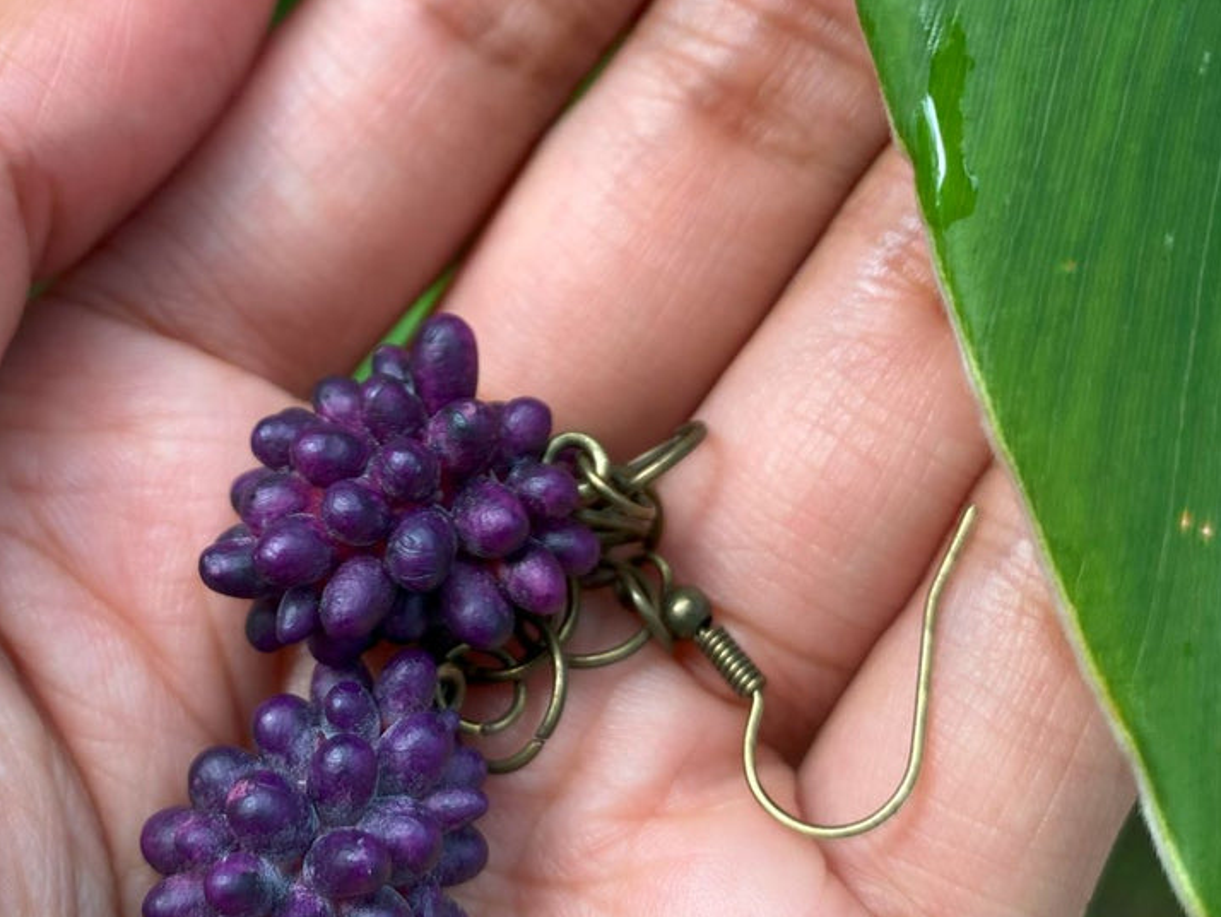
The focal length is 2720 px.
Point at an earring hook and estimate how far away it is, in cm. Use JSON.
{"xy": [919, 704], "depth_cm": 19.1}
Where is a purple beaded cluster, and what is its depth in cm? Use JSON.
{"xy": [312, 881], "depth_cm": 17.1}
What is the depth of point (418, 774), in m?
0.174
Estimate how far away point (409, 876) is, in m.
0.173
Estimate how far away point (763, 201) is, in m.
0.210
